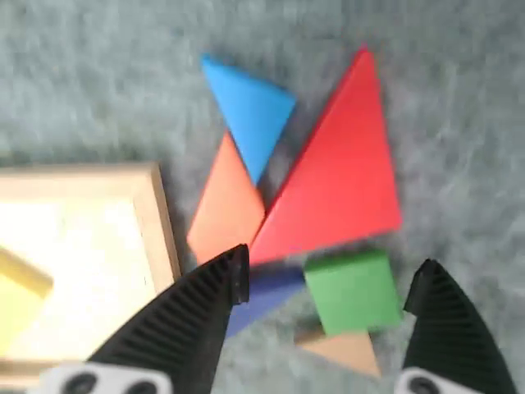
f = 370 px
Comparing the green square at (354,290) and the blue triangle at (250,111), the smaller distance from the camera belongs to the blue triangle.
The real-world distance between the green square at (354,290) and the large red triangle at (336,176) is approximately 5.6 cm.
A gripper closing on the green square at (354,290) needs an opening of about 3.5 cm.
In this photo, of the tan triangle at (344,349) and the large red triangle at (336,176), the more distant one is the tan triangle.
